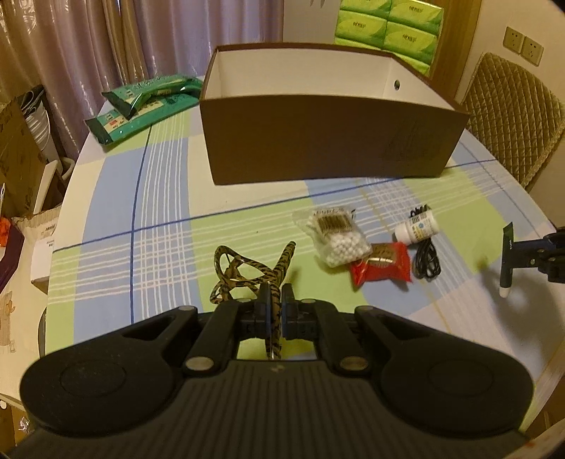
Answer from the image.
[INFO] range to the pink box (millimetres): no pink box in this image
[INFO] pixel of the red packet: (383, 266)
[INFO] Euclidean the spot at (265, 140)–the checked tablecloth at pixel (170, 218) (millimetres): 139
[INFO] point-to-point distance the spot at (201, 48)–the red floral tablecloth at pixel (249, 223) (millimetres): not in this picture
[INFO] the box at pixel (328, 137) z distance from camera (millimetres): 279
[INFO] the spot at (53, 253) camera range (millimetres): 244
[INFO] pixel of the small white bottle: (416, 226)
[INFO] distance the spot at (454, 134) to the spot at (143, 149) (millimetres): 461
